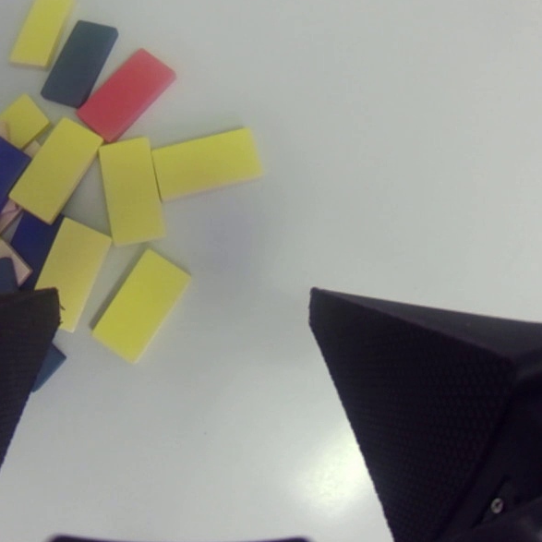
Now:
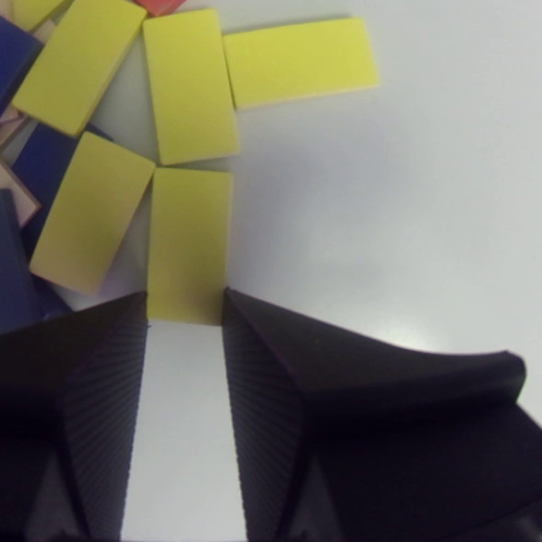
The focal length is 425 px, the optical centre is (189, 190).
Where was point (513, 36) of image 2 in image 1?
[381, 120]
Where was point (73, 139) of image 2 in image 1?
[52, 224]
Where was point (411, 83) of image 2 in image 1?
[290, 171]
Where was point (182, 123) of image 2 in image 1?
[126, 212]
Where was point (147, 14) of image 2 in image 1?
[102, 140]
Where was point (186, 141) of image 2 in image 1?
[129, 225]
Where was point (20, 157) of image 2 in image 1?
[15, 236]
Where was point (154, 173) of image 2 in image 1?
[111, 246]
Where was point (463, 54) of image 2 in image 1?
[334, 143]
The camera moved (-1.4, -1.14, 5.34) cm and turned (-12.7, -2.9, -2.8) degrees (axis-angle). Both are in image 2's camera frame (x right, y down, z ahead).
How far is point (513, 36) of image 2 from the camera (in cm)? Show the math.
Same point in image 1: (381, 120)
Lens distortion: too large to triangulate
Estimated depth ≈ 10.5 cm
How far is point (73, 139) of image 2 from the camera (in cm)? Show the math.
Same point in image 1: (52, 224)
Lens distortion: too large to triangulate
Estimated depth ≈ 11.3 cm
